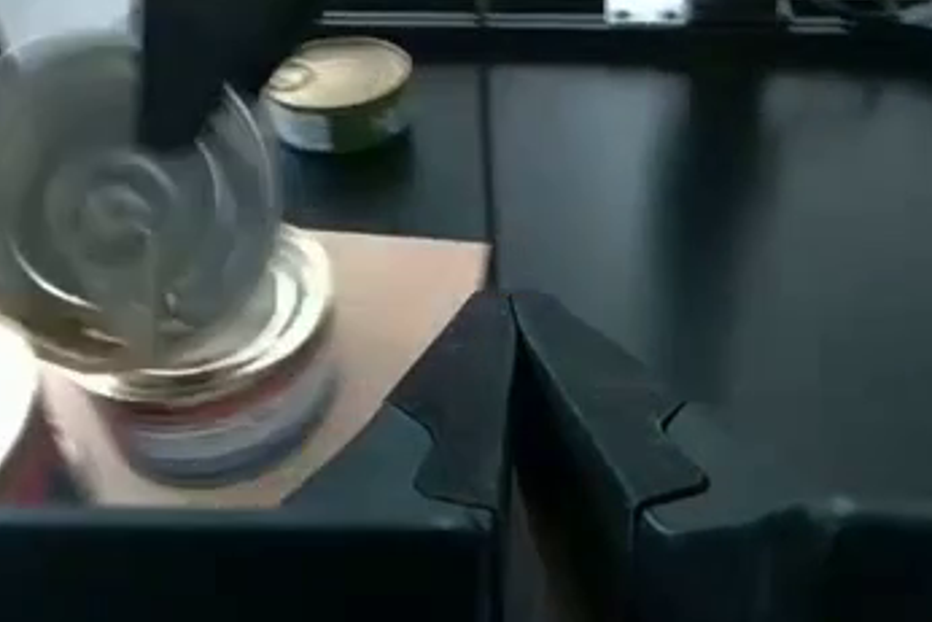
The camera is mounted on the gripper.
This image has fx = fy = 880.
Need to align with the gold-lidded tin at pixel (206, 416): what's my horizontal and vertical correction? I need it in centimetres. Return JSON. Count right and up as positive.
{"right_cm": -7.6, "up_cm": -9.1}
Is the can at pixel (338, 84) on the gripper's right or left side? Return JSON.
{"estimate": "left"}
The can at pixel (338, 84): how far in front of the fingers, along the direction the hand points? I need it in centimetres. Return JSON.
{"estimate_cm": 39.6}
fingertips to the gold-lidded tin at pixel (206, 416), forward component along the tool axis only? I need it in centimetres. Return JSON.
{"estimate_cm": 11.3}
